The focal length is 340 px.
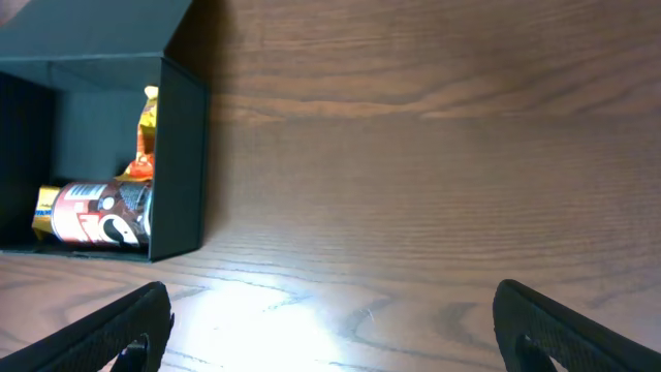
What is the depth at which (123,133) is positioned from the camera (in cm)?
37.8

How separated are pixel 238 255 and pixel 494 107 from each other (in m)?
0.30

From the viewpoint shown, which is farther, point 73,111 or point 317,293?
point 73,111

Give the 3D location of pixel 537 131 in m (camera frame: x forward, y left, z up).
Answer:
(0.317, -0.200, 0.050)

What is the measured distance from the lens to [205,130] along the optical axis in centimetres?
35.9

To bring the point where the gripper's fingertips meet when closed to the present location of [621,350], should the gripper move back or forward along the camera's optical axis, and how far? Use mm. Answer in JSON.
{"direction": "back", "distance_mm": 37}

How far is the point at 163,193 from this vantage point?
29.4 centimetres

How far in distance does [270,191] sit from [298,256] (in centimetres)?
7.3

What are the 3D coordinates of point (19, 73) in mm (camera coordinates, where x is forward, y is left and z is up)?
(342, 317, 114)

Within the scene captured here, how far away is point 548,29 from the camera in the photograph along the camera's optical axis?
0.32 metres

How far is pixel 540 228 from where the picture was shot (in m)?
0.31

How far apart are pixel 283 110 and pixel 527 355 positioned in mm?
314

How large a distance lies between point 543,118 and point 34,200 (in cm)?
54.4

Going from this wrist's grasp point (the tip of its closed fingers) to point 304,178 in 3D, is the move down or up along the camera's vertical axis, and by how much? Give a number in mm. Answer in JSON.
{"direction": "up", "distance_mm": 41}

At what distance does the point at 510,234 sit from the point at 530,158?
7.4 centimetres

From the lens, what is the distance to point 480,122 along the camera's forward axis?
1.067 ft

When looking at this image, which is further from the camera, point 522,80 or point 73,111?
point 73,111

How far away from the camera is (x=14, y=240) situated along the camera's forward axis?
353mm

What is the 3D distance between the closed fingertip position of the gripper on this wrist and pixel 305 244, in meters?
0.25

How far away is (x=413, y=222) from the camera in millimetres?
327

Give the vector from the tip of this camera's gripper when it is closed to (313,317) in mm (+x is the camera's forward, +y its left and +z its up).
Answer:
(240, 14, -99)

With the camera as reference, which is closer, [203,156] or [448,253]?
[448,253]

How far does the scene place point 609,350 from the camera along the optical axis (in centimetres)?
5.8

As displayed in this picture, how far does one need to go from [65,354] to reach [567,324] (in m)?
0.10

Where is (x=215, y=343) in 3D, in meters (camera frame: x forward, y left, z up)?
(0.347, 0.117, -0.166)
